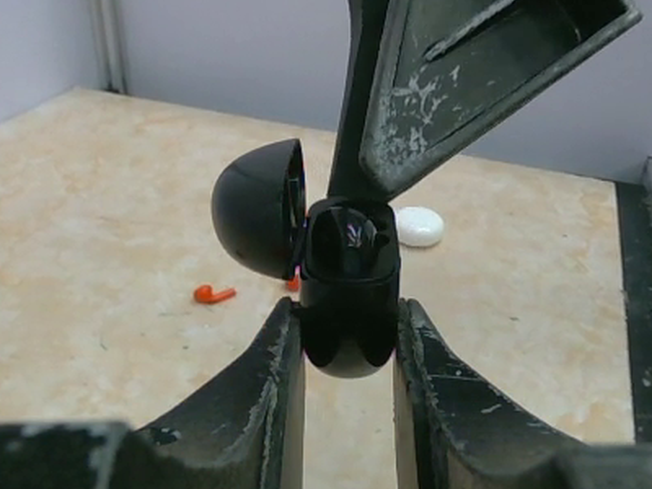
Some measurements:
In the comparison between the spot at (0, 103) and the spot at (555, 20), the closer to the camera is the spot at (555, 20).
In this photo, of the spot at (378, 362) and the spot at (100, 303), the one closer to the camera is the spot at (378, 362).
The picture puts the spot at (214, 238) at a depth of fifty-seven centimetres.
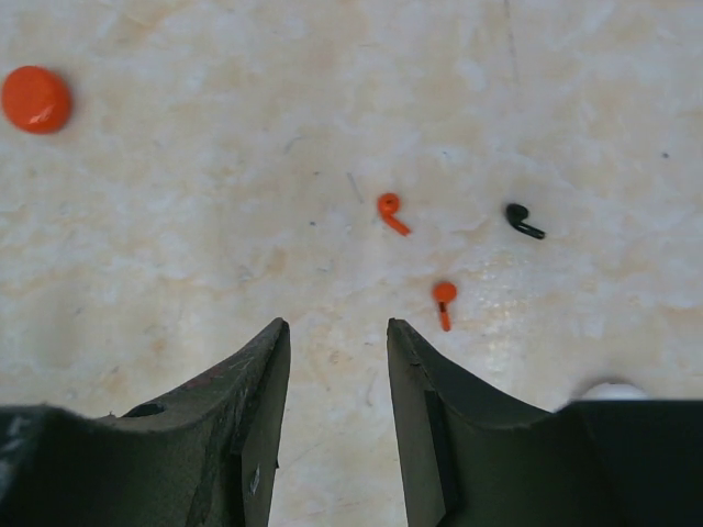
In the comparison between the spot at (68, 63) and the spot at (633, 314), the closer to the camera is the spot at (633, 314).
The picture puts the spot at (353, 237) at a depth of thirty centimetres.
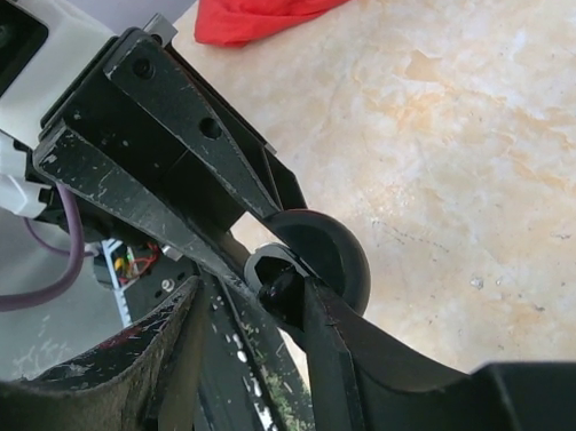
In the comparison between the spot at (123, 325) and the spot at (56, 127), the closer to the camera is the spot at (56, 127).
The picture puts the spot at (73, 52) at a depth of seventeen centimetres.
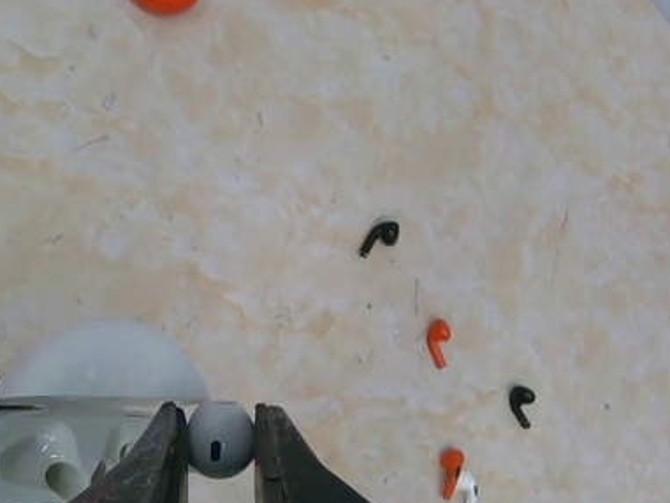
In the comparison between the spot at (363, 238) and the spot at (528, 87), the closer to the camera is the spot at (363, 238).
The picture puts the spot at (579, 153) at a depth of fifty-eight centimetres.
